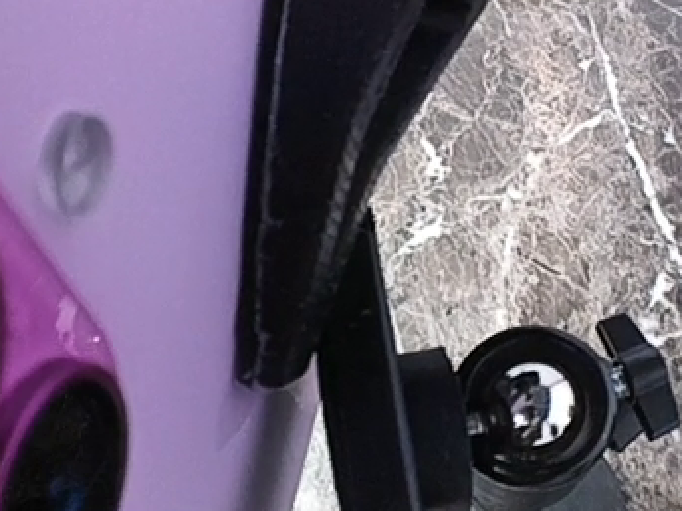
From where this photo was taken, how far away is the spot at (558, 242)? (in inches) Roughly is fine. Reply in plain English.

The spot at (558, 242) lies at roughly 13 inches from the camera.

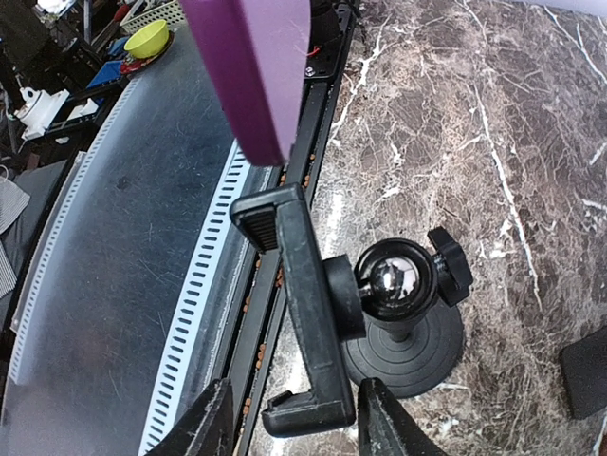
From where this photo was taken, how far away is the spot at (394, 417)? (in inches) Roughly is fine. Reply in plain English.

The spot at (394, 417) lies at roughly 3 inches from the camera.

